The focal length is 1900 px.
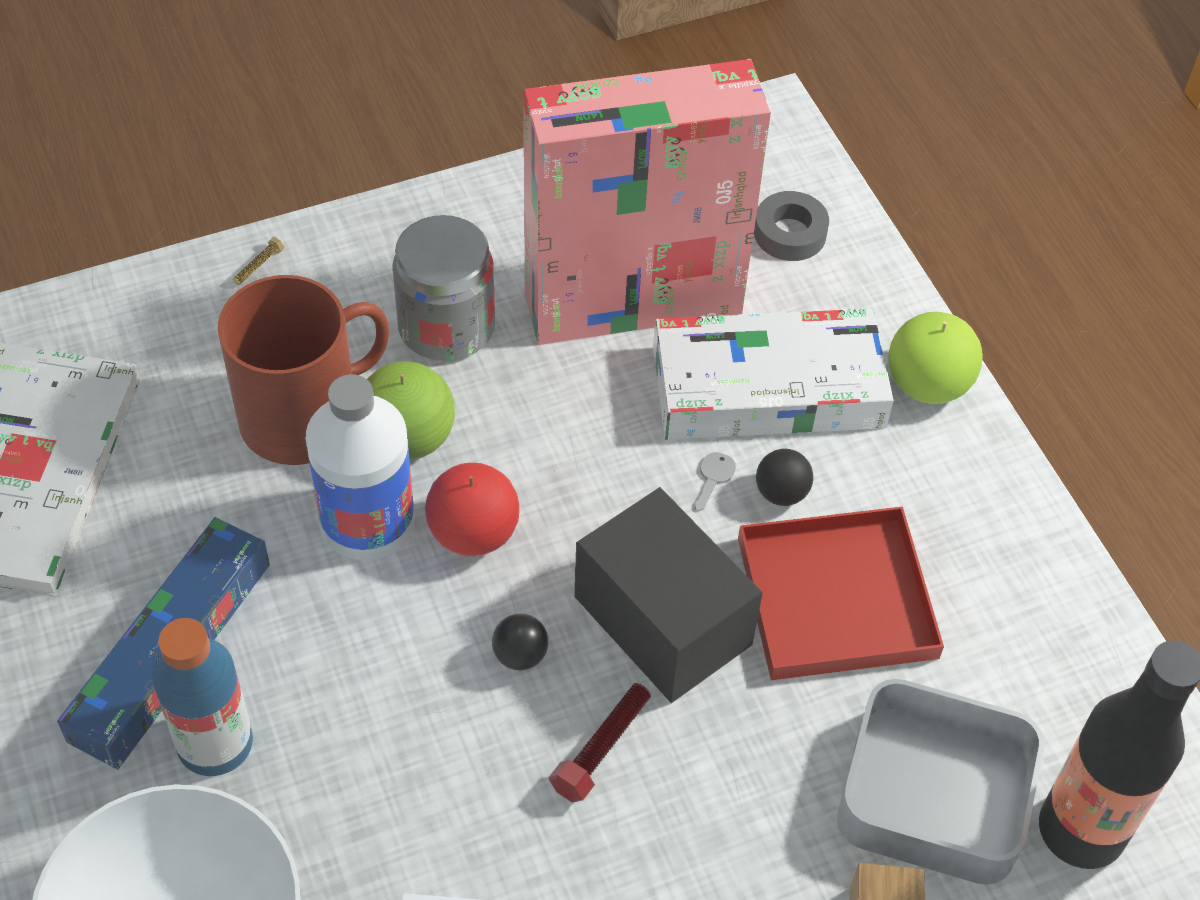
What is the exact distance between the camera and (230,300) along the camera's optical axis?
137.8 cm

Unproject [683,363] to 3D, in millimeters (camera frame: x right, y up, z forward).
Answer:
(64, 66, 1454)

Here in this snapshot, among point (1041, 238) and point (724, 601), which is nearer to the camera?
point (724, 601)

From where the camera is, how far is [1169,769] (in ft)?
3.79

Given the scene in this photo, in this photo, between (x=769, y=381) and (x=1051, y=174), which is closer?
(x=769, y=381)

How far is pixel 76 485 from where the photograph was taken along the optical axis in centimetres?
139.7

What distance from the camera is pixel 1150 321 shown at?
259.8cm

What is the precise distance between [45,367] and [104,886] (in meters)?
0.43

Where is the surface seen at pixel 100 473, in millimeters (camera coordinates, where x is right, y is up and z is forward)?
(-374, -18, 1423)

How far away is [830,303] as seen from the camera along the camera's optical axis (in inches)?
60.64

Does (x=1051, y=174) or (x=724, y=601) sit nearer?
(x=724, y=601)

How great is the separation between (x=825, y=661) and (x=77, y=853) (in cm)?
51.7

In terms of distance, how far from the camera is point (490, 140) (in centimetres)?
275.7

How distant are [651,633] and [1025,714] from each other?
0.898 ft

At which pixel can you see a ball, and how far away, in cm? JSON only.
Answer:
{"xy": [520, 641], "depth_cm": 131.1}

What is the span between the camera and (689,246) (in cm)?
144.7

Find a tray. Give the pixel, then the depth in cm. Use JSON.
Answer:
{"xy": [941, 781], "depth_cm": 129.8}

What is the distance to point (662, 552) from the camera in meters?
1.31

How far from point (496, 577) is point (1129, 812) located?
0.47 m
